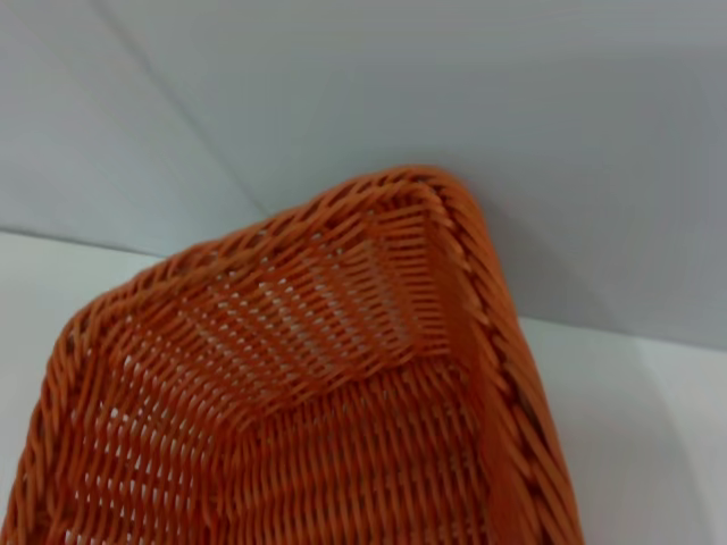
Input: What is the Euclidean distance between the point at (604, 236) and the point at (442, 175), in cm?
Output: 6.6 centimeters.
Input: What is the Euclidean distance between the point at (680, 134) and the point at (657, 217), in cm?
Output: 4.3 centimeters.
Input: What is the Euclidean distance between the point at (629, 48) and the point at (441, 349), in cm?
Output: 18.5 centimeters.
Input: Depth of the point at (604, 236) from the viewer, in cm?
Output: 26.4 centimeters.
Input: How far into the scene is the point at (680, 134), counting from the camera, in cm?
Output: 20.8 centimeters.
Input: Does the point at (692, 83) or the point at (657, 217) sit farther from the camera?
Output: The point at (657, 217).
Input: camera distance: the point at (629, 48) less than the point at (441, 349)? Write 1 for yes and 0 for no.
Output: 1
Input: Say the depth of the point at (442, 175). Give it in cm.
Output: 26.6 centimeters.
